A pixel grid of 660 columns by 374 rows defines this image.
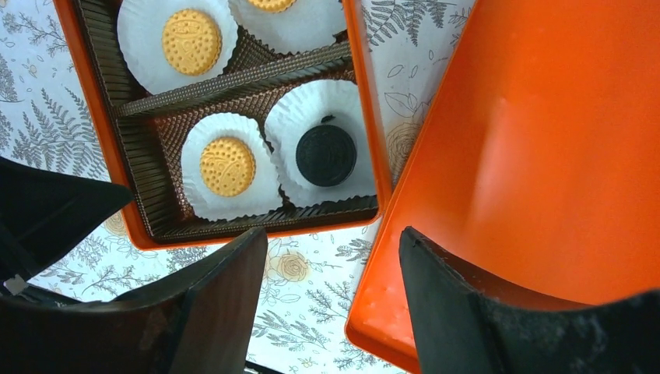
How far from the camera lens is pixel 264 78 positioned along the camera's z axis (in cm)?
24.0

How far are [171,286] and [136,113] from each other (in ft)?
0.78

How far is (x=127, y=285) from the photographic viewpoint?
1.148 ft

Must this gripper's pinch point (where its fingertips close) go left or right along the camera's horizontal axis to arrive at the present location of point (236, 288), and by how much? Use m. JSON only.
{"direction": "left", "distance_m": 0.029}

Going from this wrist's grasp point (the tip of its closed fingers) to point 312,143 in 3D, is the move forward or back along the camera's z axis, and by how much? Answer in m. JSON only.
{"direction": "forward", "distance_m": 0.105}

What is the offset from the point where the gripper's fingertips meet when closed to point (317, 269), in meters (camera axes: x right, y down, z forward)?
(-0.012, 0.049, 0.141)

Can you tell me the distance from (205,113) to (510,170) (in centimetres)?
23.9

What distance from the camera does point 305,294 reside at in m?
0.30

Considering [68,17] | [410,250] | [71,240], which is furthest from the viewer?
[68,17]

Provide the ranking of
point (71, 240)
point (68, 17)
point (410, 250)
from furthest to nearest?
point (68, 17)
point (71, 240)
point (410, 250)

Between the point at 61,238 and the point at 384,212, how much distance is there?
0.697ft

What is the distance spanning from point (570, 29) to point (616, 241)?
144 mm

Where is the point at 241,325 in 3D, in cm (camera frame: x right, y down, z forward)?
(-3.0, 4.4, 11.1)

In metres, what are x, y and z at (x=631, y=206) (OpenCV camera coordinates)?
(0.198, 0.010, 0.221)

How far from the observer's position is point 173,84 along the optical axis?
11.03 inches

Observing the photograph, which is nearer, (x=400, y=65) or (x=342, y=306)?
(x=400, y=65)

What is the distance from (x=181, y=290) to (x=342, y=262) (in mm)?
214

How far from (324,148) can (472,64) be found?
4.61 inches

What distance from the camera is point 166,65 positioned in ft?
0.91

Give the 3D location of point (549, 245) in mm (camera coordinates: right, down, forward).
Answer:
(155, 39, 239)

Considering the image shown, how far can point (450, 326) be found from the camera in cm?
8.3

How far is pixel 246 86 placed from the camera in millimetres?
250

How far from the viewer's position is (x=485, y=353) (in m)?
0.06

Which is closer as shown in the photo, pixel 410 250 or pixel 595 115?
pixel 410 250

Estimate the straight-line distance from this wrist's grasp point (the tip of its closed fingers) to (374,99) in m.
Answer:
0.12

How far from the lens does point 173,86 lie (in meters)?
0.28
